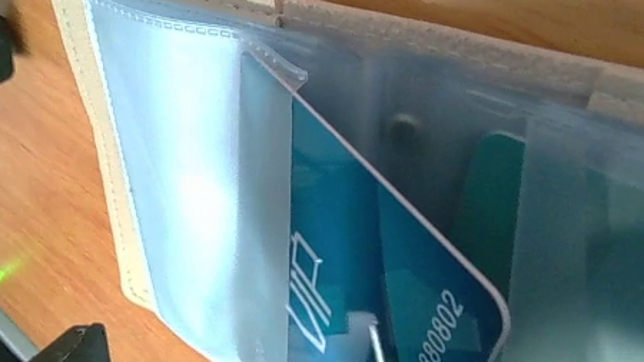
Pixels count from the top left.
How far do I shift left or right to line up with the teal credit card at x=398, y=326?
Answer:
2.0 centimetres right.
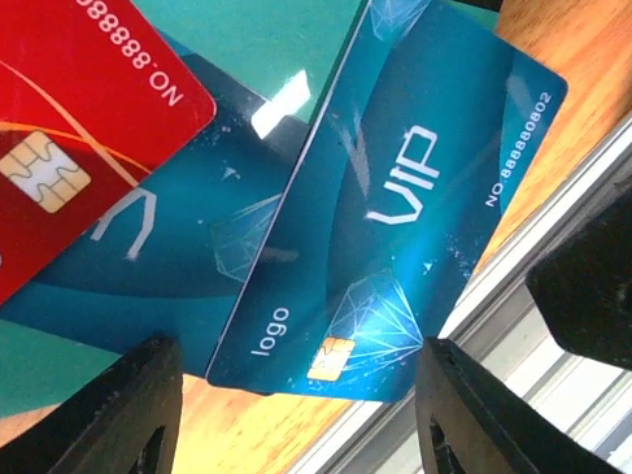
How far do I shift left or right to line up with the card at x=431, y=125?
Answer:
2.6 centimetres right.
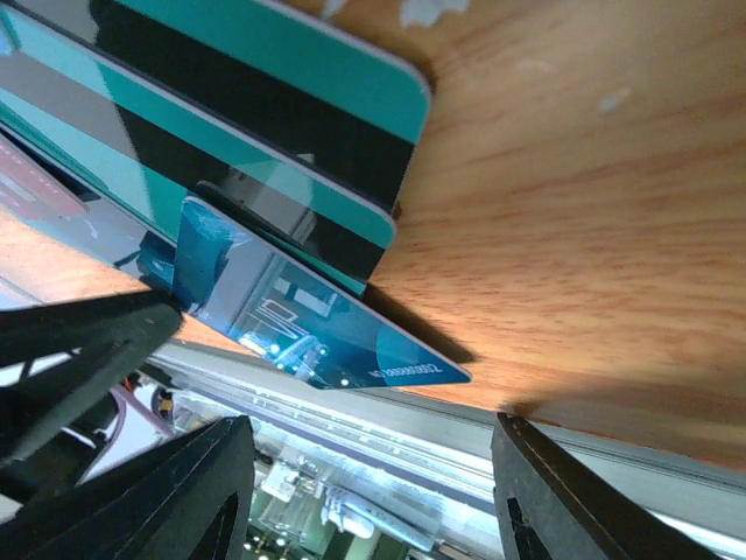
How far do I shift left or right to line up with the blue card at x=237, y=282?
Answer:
2.7 centimetres left.
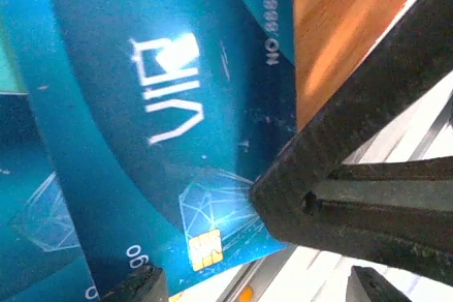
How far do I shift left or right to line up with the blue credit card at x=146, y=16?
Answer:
2.1 centimetres left.
